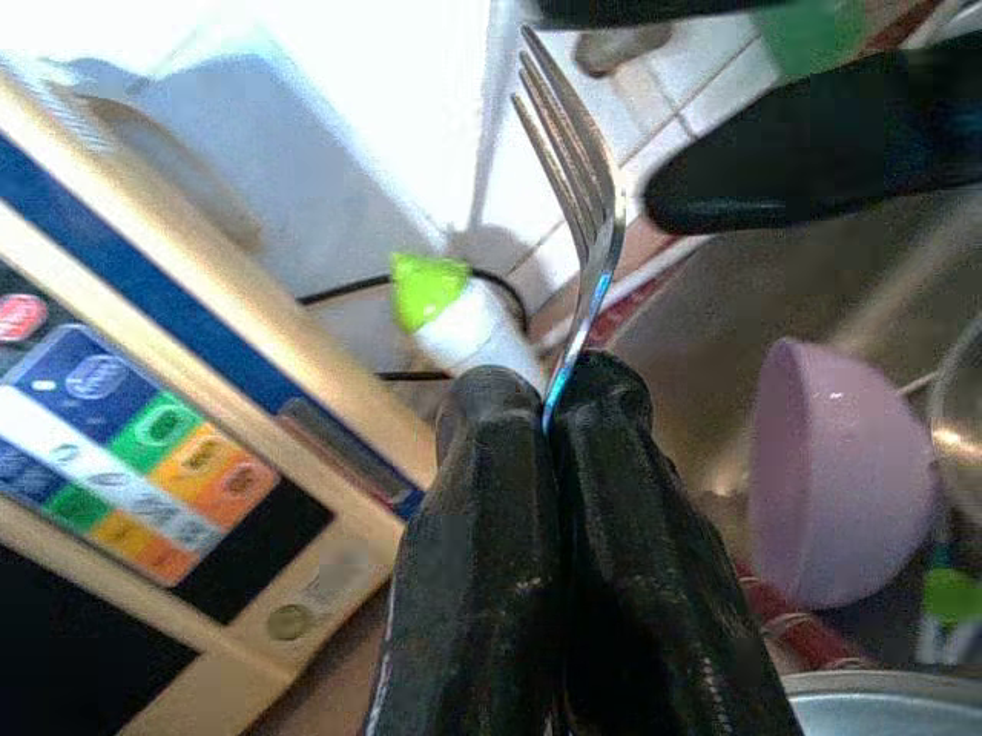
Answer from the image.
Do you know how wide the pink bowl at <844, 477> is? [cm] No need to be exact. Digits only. 10
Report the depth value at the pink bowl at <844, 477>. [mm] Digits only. 265
